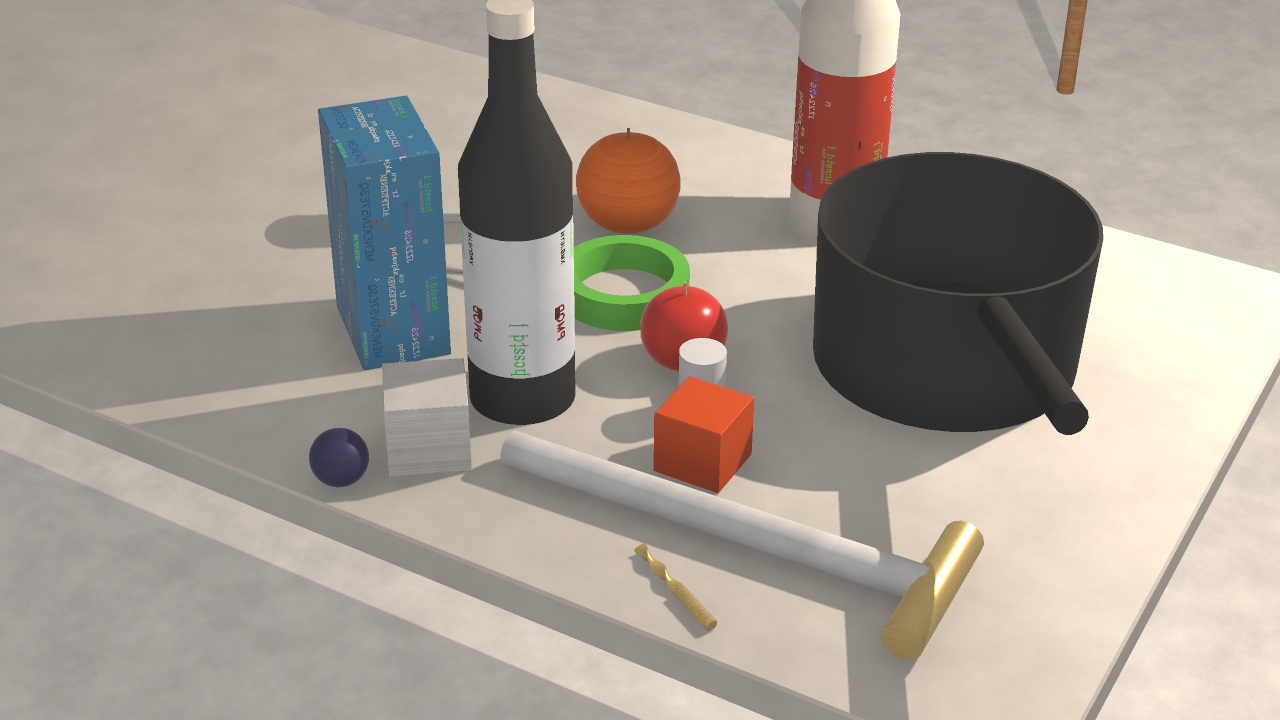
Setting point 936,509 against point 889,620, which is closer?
point 889,620

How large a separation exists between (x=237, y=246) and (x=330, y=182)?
0.193 metres

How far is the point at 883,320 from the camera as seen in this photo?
132.6 centimetres

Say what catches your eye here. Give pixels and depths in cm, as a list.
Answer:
- bottle [517, 237]: 127.3 cm
- cube [426, 417]: 128.6 cm

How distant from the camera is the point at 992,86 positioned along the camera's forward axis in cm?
314.2

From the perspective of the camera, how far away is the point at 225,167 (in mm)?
1661

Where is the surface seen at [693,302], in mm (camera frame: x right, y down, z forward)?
(38, -41, 1385)

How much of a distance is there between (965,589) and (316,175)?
0.711 metres

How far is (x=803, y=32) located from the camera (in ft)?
4.874

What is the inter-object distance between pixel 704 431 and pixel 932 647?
21.0 centimetres

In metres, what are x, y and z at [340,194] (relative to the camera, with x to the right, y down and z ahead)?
(-0.210, -0.116, 1.359)

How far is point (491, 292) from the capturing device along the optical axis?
1.302 m

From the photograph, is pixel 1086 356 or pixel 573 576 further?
pixel 1086 356

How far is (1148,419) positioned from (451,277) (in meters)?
0.535

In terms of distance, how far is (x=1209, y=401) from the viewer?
1.390 m

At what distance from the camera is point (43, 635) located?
206.2 cm

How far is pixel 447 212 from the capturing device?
1601 mm

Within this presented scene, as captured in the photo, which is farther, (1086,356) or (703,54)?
(703,54)
